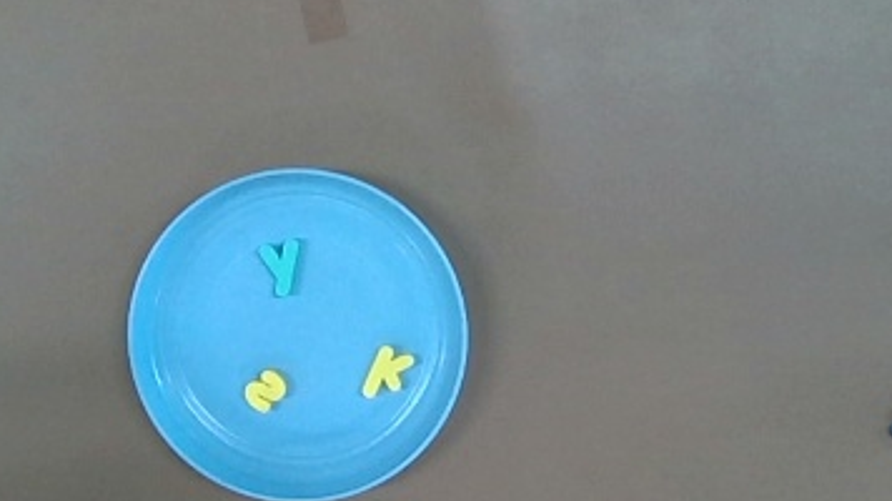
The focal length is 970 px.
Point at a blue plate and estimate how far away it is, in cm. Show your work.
Pixel: (224, 319)
Edge pixels: (129, 336), (467, 336)
Apparent size = 467 - 129 = 338 px
Real size ≈ 19.8 cm
Distance from the camera = focal length * real size / apparent size = 970 * 19.8 / 338 = 56.8 cm
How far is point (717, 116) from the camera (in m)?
0.579
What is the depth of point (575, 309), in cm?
58.9
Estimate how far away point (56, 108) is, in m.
0.578
